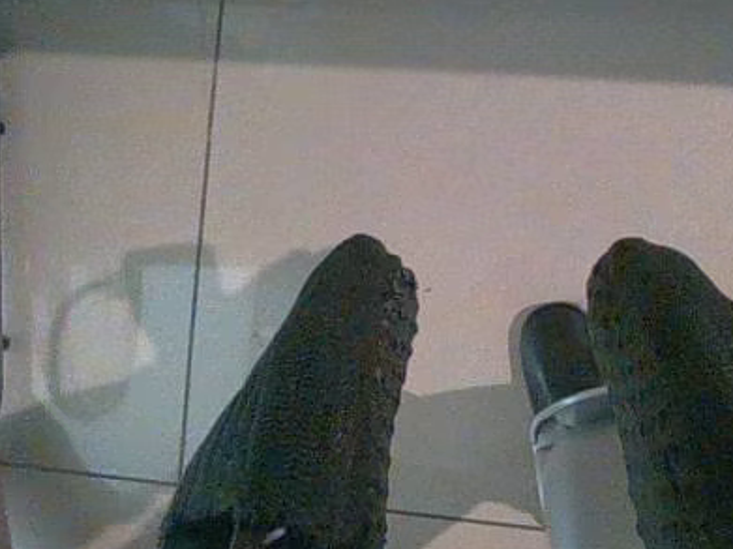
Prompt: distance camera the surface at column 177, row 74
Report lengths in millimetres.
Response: 713

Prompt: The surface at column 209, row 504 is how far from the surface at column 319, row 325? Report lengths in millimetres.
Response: 21

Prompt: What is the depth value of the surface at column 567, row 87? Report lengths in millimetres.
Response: 640

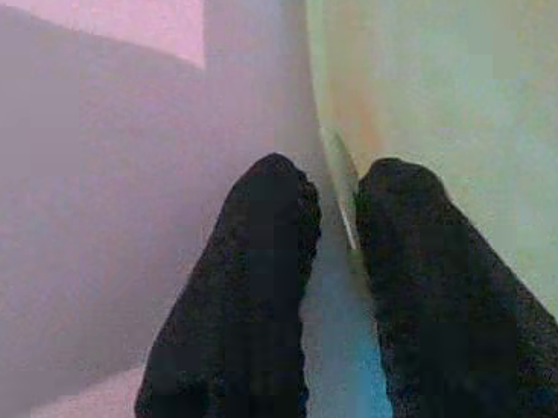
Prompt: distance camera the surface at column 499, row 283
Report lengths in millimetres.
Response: 72

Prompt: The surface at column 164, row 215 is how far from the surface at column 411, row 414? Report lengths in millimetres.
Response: 47

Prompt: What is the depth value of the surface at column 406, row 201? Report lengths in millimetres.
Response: 83

